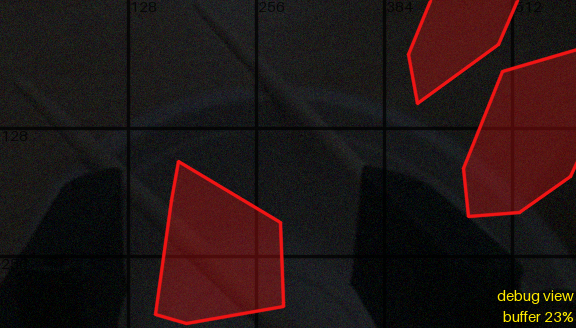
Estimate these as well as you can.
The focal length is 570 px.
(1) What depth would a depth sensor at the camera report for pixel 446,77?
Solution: Around 25.4 centimetres.
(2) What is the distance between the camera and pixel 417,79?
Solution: I'd estimate 25.0 centimetres.
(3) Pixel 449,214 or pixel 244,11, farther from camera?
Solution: Pixel 244,11 is further.
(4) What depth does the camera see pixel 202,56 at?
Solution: Maybe 23.6 centimetres.
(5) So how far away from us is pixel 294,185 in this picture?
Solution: The camera is 17.3 centimetres from pixel 294,185.
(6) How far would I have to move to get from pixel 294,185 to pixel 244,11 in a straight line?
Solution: Somewhere around 11.6 centimetres.
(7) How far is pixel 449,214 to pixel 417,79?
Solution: Looks like 16.7 centimetres.
